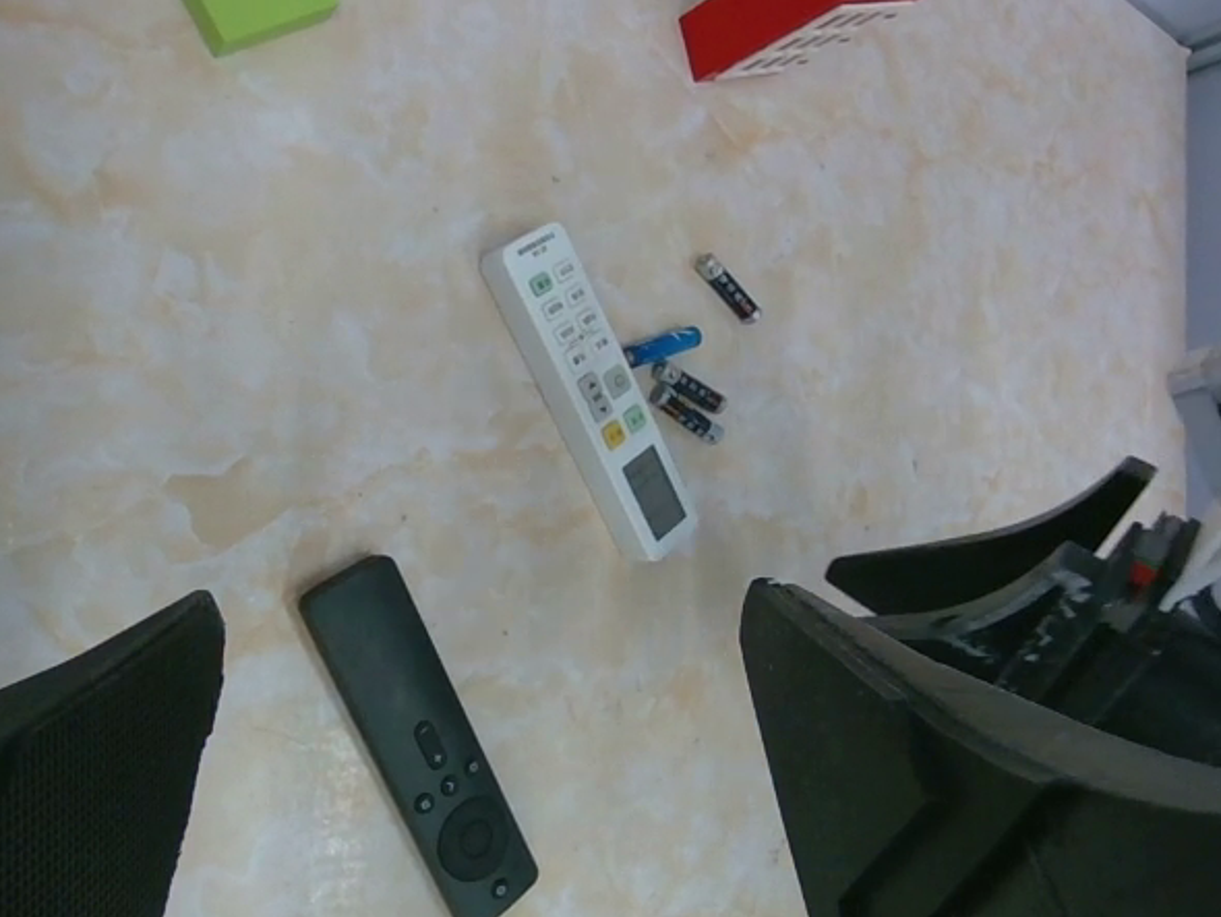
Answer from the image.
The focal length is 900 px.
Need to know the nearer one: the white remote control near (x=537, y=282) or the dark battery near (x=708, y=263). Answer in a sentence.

Comparing how far the white remote control near (x=537, y=282) and the dark battery near (x=708, y=263) are from the camera, the nearer is the white remote control.

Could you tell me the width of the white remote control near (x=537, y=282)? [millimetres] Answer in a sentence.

A grasp on the white remote control near (x=537, y=282) requires a jaw opening of about 38 millimetres.

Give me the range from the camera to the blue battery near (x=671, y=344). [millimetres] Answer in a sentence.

In camera coordinates, the blue battery near (x=671, y=344) has a depth of 413 millimetres.

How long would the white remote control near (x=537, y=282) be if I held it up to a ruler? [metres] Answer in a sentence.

The maximum extent of the white remote control near (x=537, y=282) is roughly 0.149 metres.

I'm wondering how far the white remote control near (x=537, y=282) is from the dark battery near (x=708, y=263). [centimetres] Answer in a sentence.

The real-world distance between the dark battery near (x=708, y=263) and the white remote control near (x=537, y=282) is approximately 11.3 centimetres.

